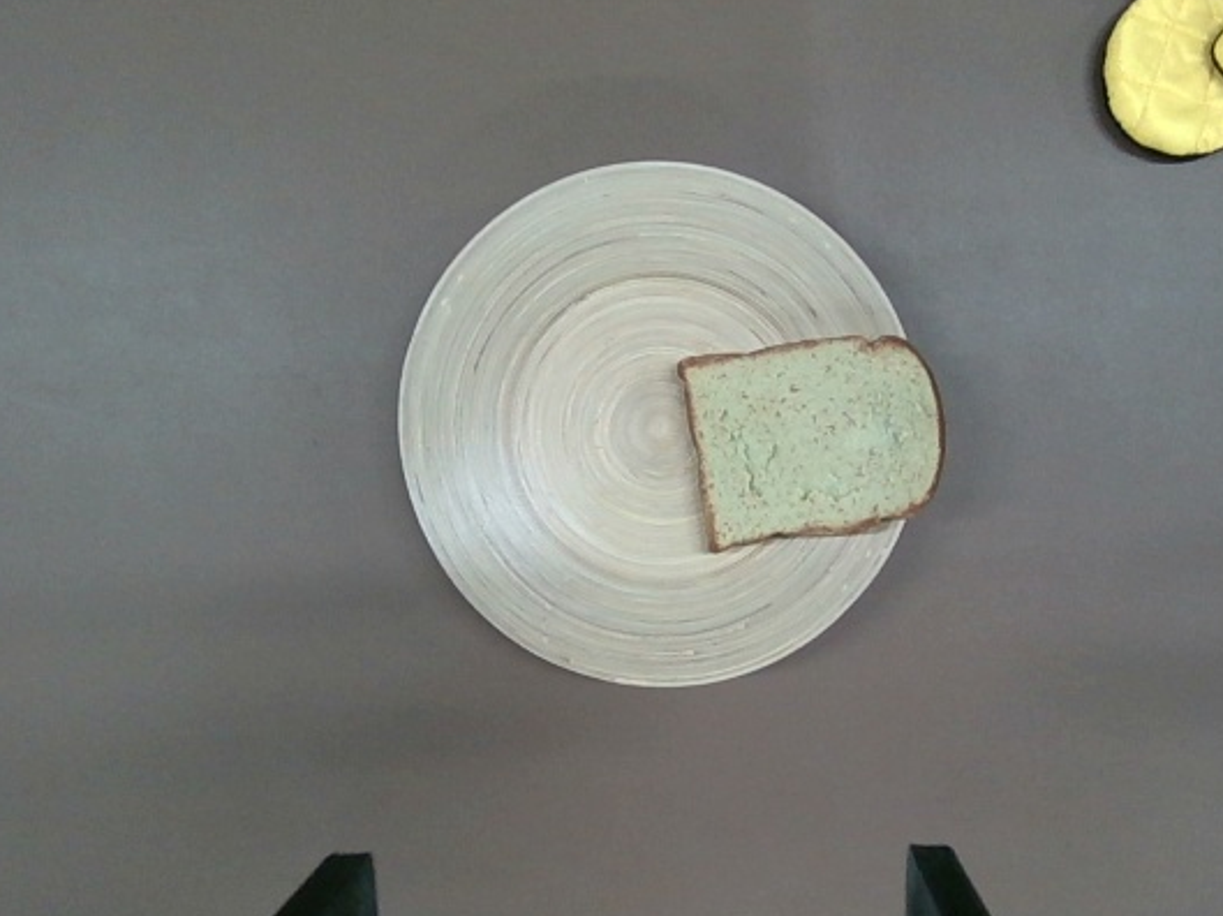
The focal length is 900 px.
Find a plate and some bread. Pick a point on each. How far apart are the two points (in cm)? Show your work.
Plate: at (544, 438), depth: about 54.7 cm
Bread: at (817, 436), depth: about 51.0 cm
Gap in the image plane: about 16.2 cm
Depth gap = 54.7 - 51.0 = 3.7 cm
Total distance = sqrt(gap in the image plane^2 + depth gap^2) = sqrt(16.2^2 + 3.7^2) = 16.6 cm
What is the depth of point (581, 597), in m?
0.547
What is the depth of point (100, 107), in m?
0.530
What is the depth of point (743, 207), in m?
0.506
